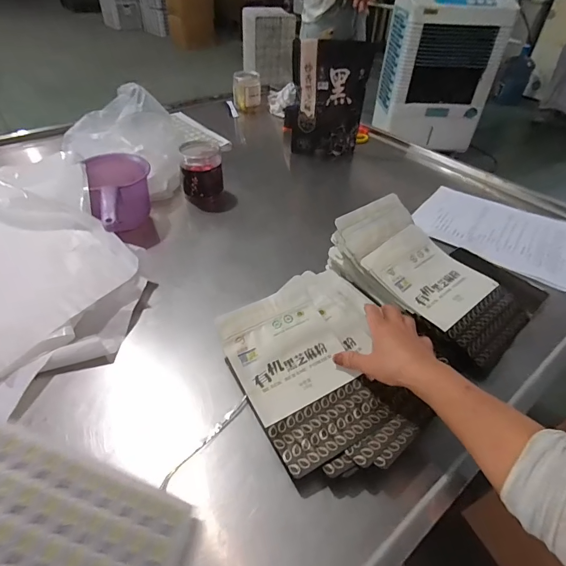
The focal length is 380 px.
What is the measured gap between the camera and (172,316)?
0.588 metres

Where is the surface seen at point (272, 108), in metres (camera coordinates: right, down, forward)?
(-0.034, -0.565, 1.232)

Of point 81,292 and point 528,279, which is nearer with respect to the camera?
point 81,292

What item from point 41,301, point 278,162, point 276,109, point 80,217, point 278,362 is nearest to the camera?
point 278,362

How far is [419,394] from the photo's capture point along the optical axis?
0.386m

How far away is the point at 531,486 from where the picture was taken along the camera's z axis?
0.959 ft

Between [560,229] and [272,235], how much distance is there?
57.7 cm

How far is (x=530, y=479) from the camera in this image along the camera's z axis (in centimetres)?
29.4

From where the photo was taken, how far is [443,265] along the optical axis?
601mm

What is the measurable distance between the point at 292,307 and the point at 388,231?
0.715 ft

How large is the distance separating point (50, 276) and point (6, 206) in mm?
149

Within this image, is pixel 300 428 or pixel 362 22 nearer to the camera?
pixel 300 428

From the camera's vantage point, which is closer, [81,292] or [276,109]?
[81,292]

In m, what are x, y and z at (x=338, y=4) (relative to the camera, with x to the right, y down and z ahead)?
(0.234, -1.170, 1.598)

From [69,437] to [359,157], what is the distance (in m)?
0.987

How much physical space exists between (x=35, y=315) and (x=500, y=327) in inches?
25.32

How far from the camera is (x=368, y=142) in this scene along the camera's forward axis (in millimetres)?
1106

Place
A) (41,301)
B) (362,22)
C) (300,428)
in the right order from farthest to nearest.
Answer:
(362,22)
(41,301)
(300,428)

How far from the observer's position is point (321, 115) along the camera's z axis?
3.062 feet

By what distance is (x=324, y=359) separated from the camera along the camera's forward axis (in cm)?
48.3

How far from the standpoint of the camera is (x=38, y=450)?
0.345m

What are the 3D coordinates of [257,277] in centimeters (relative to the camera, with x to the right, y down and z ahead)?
(-4.5, -1.0, 66.9)

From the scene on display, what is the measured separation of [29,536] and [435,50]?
2.919 meters
